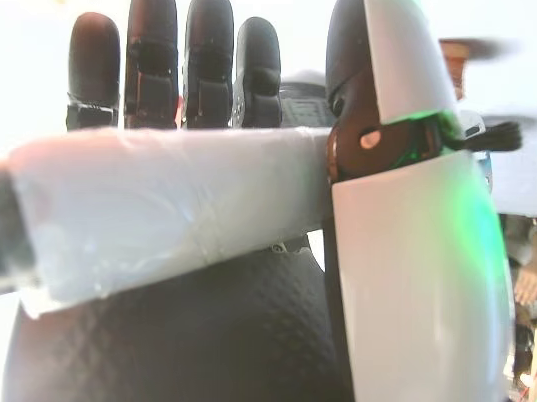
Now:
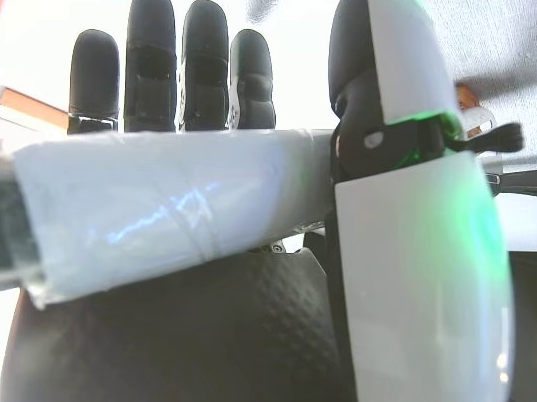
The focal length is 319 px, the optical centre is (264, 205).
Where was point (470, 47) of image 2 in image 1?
[490, 13]
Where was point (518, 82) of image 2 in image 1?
[501, 51]
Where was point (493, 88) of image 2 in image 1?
[483, 52]
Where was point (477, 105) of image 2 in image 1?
[467, 62]
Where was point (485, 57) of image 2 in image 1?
[494, 25]
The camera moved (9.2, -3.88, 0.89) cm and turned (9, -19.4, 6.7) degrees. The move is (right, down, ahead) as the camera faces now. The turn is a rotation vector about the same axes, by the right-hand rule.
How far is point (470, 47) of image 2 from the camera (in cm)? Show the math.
Same point in image 1: (490, 13)
Lens distortion: too large to triangulate
Depth ≈ 14.7 cm
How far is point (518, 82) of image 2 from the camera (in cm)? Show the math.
Same point in image 1: (501, 51)
Lens distortion: too large to triangulate
Depth ≈ 16.2 cm
